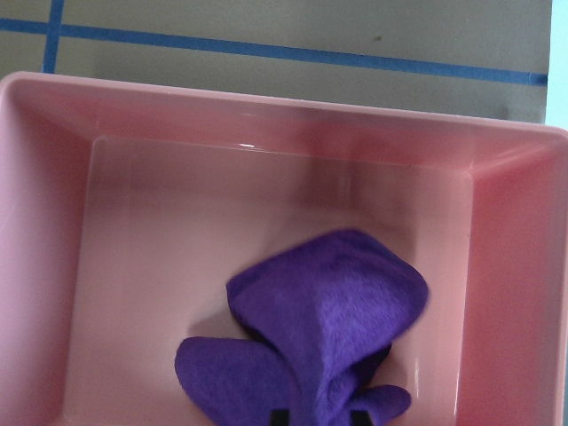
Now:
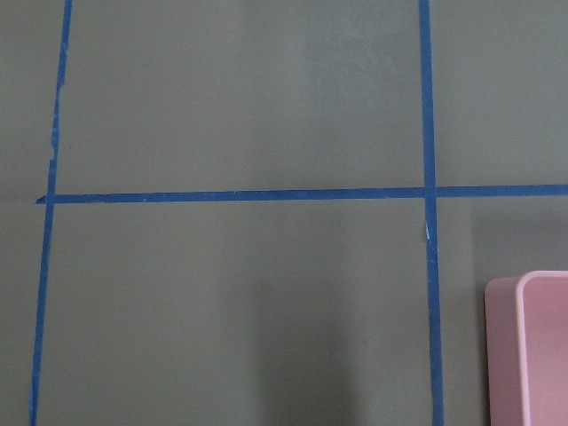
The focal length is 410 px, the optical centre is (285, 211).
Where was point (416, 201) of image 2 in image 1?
[37, 38]
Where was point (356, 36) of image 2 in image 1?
out of view
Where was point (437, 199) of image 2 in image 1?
[61, 38]
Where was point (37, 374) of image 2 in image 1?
out of view
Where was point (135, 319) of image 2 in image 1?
out of view
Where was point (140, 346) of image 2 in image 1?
out of view
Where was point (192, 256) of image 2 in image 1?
out of view
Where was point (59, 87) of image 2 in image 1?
out of view
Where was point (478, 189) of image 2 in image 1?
[108, 32]
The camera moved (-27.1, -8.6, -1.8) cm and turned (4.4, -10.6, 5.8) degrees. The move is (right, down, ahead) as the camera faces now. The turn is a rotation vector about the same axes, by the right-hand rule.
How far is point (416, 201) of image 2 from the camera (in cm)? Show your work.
Same point in image 1: (37, 38)
Lens distortion: small
Corrected for the turn = (37, 38) rotated by (-4.4, 10.6, -5.8) degrees = (123, 106)
Parallax in x = 123 - 416 = -293 px
Pixels from centre = 123 - 285 = -162 px
Depth = (focal length * move right - pixels from centre * move ahead) / parallax = (410 * (-27.1) - (-162) * (-1.8)) / (-293) = (-11111 - 291.6) / (-293) = -11402.6 / (-293) = 38.9 cm
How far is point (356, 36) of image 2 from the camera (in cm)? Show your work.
Same point in image 1: out of view, so can't triangulate
Depth by eye ~ 41.6 cm
